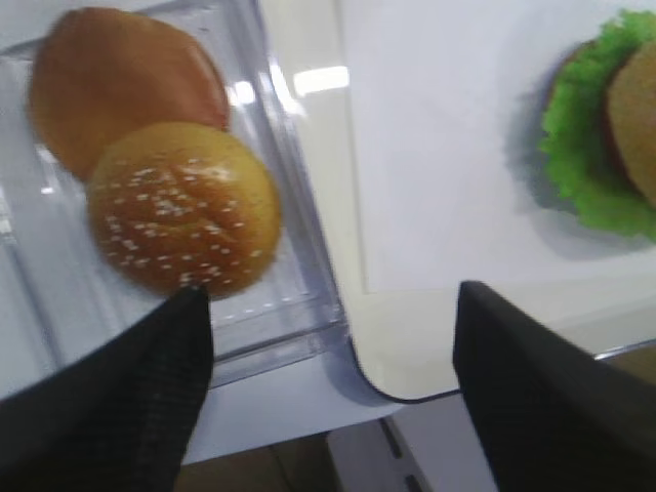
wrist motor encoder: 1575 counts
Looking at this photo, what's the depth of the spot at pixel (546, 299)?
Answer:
11.4 inches.
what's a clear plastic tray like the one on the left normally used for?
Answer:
It's normally used for holding or storing things such as food.
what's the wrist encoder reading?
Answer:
1575 counts
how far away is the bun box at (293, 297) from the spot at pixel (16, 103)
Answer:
7.0 inches.
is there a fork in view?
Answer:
no
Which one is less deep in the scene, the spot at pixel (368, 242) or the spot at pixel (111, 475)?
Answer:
The spot at pixel (111, 475).
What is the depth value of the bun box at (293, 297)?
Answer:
11.1 inches.
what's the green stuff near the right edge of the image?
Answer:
lettuce
